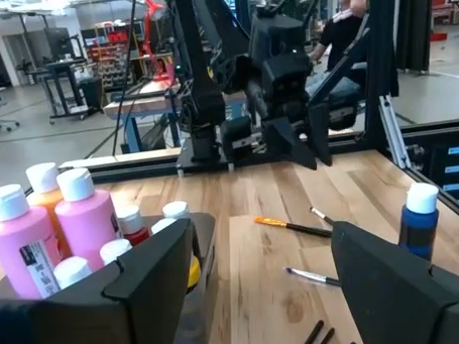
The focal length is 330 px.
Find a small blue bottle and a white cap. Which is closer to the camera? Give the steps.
Small blue bottle: pixel (419, 221), depth ≈ 31.8 cm
White cap: pixel (6, 201), depth ≈ 26.6 cm
Compare the depths: 26.6 < 31.8
Closer: white cap
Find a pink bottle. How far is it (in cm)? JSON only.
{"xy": [20, 233], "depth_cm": 26.8}
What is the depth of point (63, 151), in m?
3.711
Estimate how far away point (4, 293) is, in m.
0.290
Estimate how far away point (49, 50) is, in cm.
473.8
